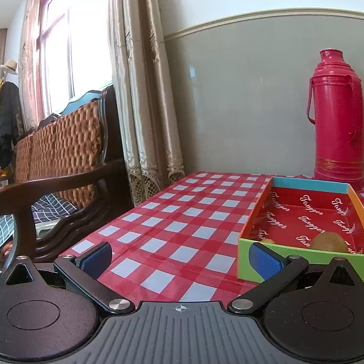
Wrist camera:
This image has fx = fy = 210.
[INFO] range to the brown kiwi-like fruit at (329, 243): 18.8 centimeters.
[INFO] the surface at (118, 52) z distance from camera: 63.9 centimeters.
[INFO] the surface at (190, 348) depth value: 4.1 centimeters.
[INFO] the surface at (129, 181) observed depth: 74.9 centimeters.
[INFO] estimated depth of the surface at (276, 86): 55.1 centimeters.
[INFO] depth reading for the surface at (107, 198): 76.5 centimeters.
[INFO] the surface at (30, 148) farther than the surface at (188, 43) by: 63.5 centimeters.
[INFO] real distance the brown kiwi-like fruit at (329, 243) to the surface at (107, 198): 73.2 centimeters.
